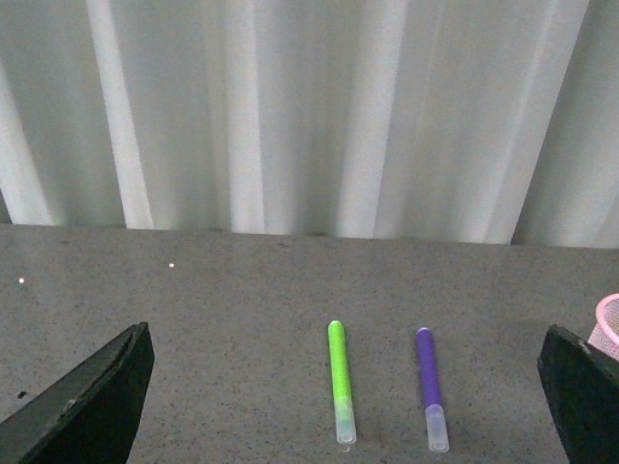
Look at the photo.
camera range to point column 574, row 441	8.8 centimeters
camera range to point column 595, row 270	62.8 centimeters
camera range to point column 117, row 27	50.6 centimeters
